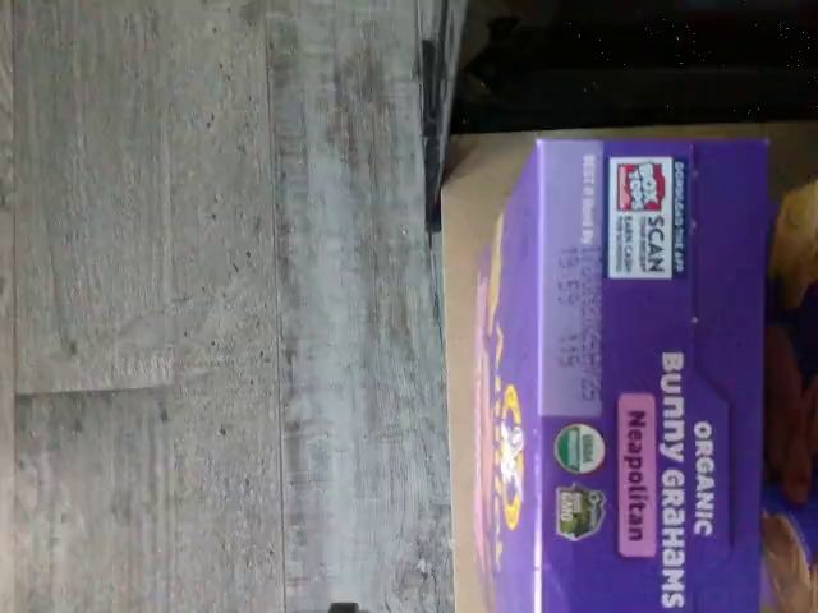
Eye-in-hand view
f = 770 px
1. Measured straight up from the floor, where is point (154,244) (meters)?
approx. 0.000 meters
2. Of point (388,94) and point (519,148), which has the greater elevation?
point (519,148)
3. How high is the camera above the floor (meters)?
approx. 0.427 meters
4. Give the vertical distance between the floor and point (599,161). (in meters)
approx. 0.275 meters
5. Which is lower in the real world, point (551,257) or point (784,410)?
point (784,410)
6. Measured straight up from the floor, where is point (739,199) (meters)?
approx. 0.275 meters
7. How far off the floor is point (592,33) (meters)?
approx. 0.135 meters
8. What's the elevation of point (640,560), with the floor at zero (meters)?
approx. 0.274 meters
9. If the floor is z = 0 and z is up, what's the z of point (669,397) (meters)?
approx. 0.275 meters
